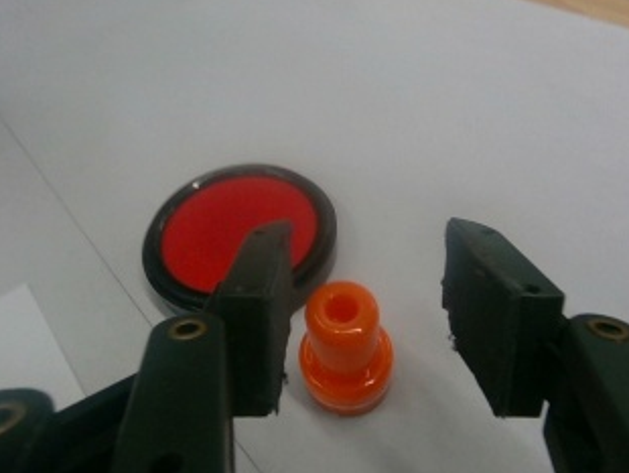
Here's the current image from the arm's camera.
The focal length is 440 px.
Distance to the camera of the round red imprint near x=240, y=204, compared with the small orange plastic stamp near x=347, y=348: farther.
The round red imprint near x=240, y=204 is the target; the vertical direction the small orange plastic stamp near x=347, y=348 needs to travel in the image is up.
The side of the image the small orange plastic stamp near x=347, y=348 must move toward to reach the round red imprint near x=240, y=204 is the left.
